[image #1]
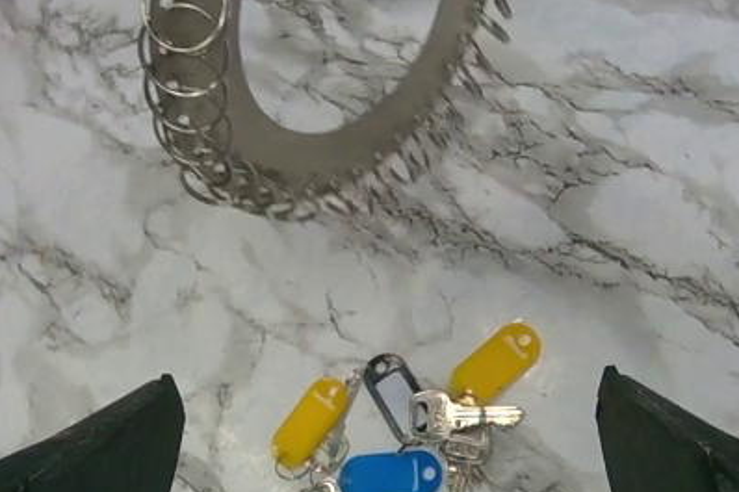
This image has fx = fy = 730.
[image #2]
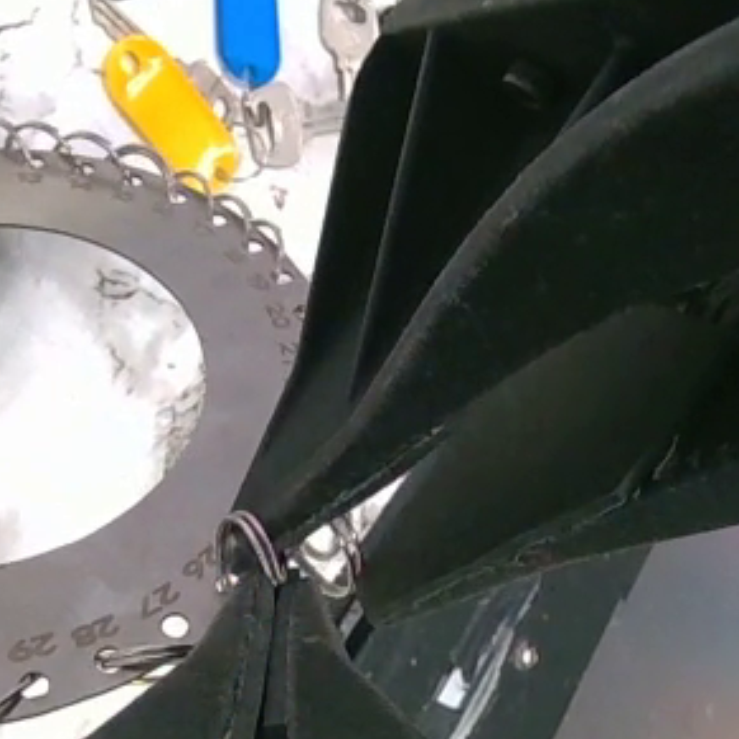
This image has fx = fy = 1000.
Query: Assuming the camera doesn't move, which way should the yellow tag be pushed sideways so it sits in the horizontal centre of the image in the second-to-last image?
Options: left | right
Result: left
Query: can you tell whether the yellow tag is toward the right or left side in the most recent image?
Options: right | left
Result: left
